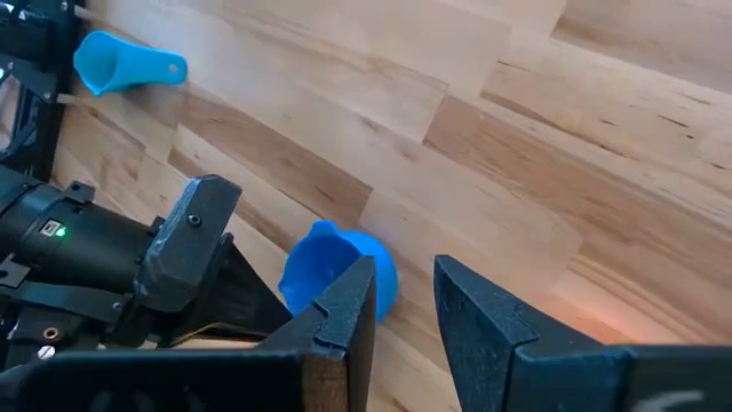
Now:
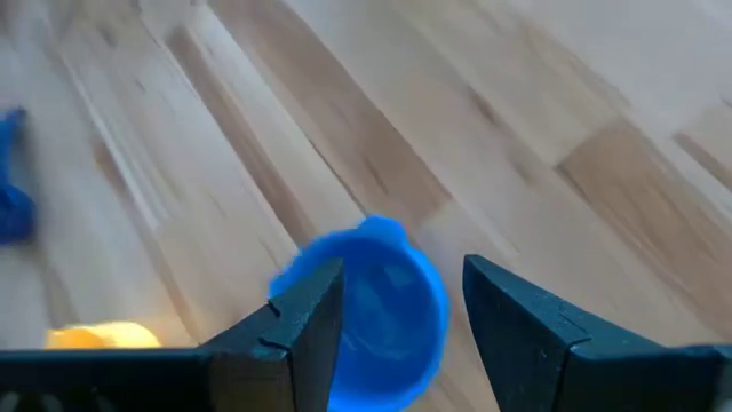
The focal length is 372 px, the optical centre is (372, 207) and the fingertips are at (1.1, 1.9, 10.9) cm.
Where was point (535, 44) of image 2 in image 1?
[384, 71]
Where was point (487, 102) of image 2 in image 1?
[370, 119]
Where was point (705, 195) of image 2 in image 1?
[512, 124]
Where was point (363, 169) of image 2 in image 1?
[315, 193]
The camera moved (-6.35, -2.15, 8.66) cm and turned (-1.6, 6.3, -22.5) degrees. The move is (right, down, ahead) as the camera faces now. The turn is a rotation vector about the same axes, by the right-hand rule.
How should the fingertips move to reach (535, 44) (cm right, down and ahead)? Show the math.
Same point in image 1: (384, 71)
Lens distortion: small
Corrected for the turn = (384, 71) rotated by (1.6, -6.3, 22.5) degrees = (398, 67)
Shift in x = 398 − 535 = -137 px
Pixels from centre = 398 − 372 = 26 px
Depth = (focal length × move right − pixels from centre × move ahead) / shift = (372 × (-6.35) − 26 × 8.66) / (-137) = (-2362.2 − 225.16) / (-137) = -2587.36 / (-137) = 18.9 cm
Right of the camera = (x − centre x) × depth / focal length = (535 − 372) × 18.9 / 372 = 8.3 cm
Down from the camera = (y − centre y) × depth / focal length = (44 − 207) × 18.9 / 372 = -8.3 cm
From the fingertips = (right, down, depth) − fingertips = (8.3, -8.3, 18.9) − (1.1, 1.9, 10.9) = (7.2, -10.2, 8.0) cm
Between the fingers? no
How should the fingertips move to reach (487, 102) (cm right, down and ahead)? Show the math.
Same point in image 1: (370, 119)
Lens distortion: small
Corrected for the turn = (370, 119) rotated by (1.6, -6.3, 22.5) degrees = (366, 106)
Shift in x = 366 − 487 = -121 px
Pixels from centre = 366 − 372 = -6 px
Depth = (focal length × move right − pixels from centre × move ahead) / shift = (372 × (-6.35) − (-6) × 8.66) / (-121) = (-2362.2 − (-51.96)) / (-121) = -2310.24 / (-121) = 19.1 cm
Right of the camera = (x − centre x) × depth / focal length = (487 − 372) × 19.1 / 372 = 5.9 cm
Down from the camera = (y − centre y) × depth / focal length = (102 − 207) × 19.1 / 372 = -5.4 cm
From the fingertips = (right, down, depth) − fingertips = (5.9, -5.4, 19.1) − (1.1, 1.9, 10.9) = (4.8, -7.3, 8.2) cm
Between the fingers? no
